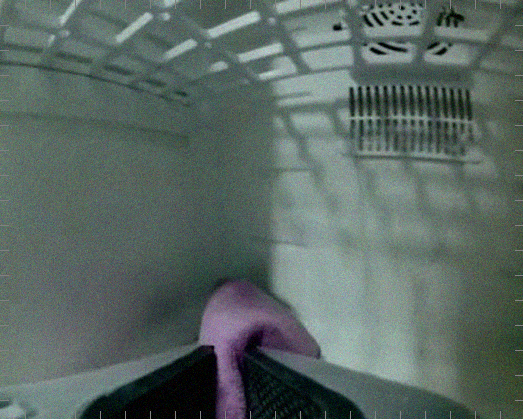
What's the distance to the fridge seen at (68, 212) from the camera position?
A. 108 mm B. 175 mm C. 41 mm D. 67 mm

A. 108 mm

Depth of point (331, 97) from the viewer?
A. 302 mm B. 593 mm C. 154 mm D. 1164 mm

C. 154 mm

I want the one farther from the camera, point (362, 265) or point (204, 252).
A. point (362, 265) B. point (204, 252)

B. point (204, 252)

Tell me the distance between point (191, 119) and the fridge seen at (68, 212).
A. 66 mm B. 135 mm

B. 135 mm

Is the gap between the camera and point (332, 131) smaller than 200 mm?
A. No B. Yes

B. Yes

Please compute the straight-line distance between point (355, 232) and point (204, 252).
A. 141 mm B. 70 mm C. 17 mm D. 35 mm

A. 141 mm

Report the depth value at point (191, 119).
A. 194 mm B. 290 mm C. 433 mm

A. 194 mm

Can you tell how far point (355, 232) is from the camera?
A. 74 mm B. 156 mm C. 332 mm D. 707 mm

B. 156 mm

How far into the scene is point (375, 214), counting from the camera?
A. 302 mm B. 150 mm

B. 150 mm

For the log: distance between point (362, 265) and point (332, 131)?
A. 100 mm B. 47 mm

A. 100 mm

